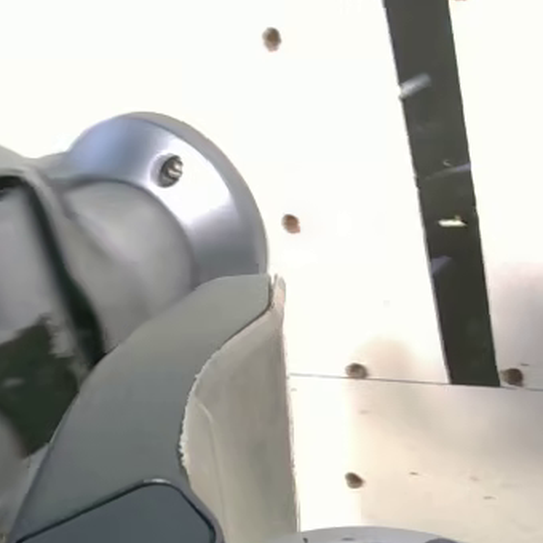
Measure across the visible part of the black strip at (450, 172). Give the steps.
Physical size ≈ 1.8 cm
Edges: (416, 178), (470, 170)
Apparent size = √((470 − 416)² + (178 − 170)²) = 55 px
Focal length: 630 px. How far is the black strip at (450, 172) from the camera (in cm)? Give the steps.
Depth = focal length × physical size / apparent size = 630 × 1.8 / 55 = 20.6 cm
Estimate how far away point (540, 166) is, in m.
0.194
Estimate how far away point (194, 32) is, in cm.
22.3
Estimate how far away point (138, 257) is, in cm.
22.5
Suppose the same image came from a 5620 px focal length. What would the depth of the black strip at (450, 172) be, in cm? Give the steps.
Depth = focal length × physical size / apparent size = 5620 × 1.8 / 55 = 183.9 cm
